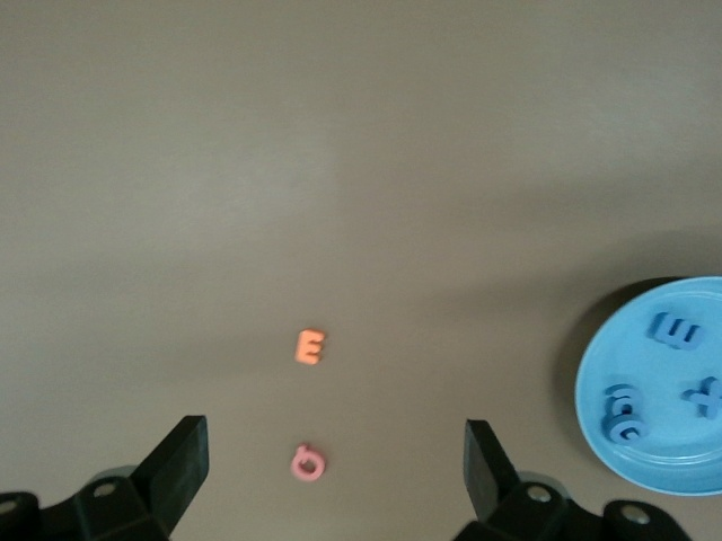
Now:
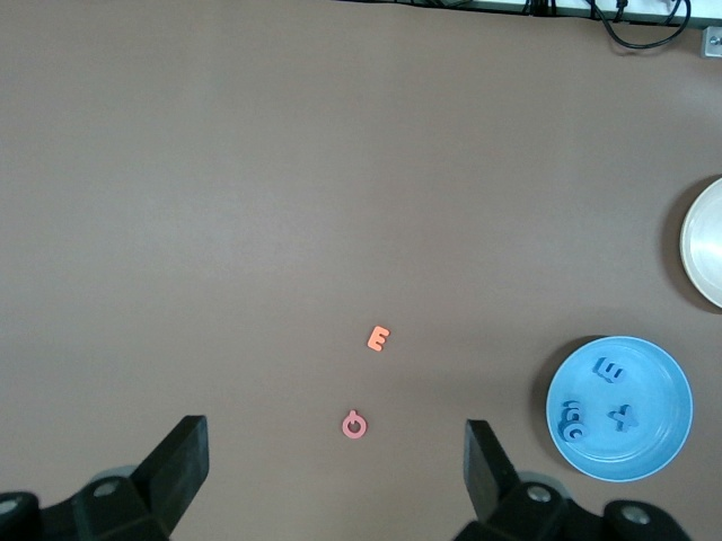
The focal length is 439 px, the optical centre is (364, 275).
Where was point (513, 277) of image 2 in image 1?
[496, 216]
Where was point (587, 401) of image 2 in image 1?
[643, 383]
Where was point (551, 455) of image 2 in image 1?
[598, 468]
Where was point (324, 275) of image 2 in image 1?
[214, 272]
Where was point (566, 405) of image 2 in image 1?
[610, 392]
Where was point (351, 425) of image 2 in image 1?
[303, 464]
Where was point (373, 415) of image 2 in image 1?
[331, 447]
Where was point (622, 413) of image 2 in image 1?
[704, 391]
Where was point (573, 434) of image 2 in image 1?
[626, 434]
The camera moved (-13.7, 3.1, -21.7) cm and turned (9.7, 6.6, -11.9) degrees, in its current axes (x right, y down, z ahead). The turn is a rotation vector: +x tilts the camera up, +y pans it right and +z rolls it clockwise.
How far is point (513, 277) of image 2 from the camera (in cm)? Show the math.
In image 1: (496, 216)
Lens distortion: small
Corrected for the turn = (496, 216) rotated by (-9.7, -6.6, 11.9) degrees = (444, 313)
Shift in x = 444 - 513 = -69 px
Pixels from centre = 444 - 364 = 80 px
Depth = (focal length · move right - pixels from centre · move ahead) / shift = (439 · (-13.7) - 80 · (-21.7)) / (-69) = (-6014.3 - (-1736)) / (-69) = -4278.3 / (-69) = 62.0 cm
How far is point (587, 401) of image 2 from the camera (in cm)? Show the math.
In image 1: (643, 383)
Lens distortion: small
Corrected for the turn = (643, 383) rotated by (-9.7, -6.6, 11.9) degrees = (557, 508)
Shift in y = 508 - 401 = 107 px
Pixels from centre = 508 - 275 = 233 px
Depth = (focal length · move down - pixels from centre · move ahead) / shift = (439 · 3.1 - 233 · (-21.7)) / 107 = (1360.9 - (-5056.1)) / 107 = 6417 / 107 = 60.0 cm
